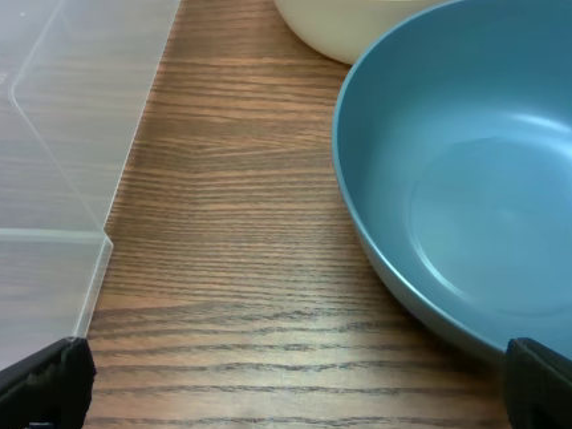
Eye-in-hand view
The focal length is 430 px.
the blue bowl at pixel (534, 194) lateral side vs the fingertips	right
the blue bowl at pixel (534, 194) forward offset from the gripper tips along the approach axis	0.12 m
